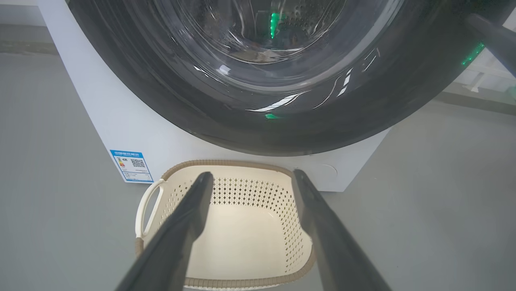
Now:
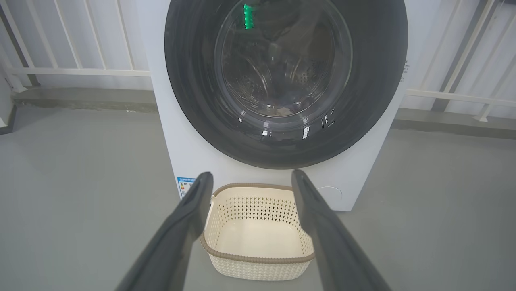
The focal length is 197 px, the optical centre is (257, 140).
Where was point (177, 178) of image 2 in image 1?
[111, 152]
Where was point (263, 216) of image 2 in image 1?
[236, 201]
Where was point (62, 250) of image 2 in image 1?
out of view
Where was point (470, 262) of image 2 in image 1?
[469, 250]
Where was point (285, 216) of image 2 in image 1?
[265, 200]
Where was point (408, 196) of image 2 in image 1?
[403, 172]
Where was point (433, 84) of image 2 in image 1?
hidden
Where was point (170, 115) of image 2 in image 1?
[78, 53]
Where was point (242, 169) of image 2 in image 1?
[206, 142]
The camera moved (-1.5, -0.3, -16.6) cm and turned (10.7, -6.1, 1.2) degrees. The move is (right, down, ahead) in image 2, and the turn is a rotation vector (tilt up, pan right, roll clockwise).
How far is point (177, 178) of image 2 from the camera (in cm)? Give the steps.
Match in image 1: (111, 152)
Lens distortion: small
Corrected for the turn = (111, 152) rotated by (-10.7, 6.1, -1.2) degrees = (138, 190)
Disparity in x = 138 - 177 = -39 px
Pixels from centre = 138 - 257 = -119 px
Depth = (focal length * move right - pixels from centre * move ahead) / disparity = (197 * (-1.5) - (-119) * (-16.6)) / (-39) = (-295.5 - 1975.4) / (-39) = -2270.9 / (-39) = 58.2 cm
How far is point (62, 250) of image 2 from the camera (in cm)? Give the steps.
Match in image 1: out of view, so can't triangulate
Depth by eye ≈ 49.2 cm
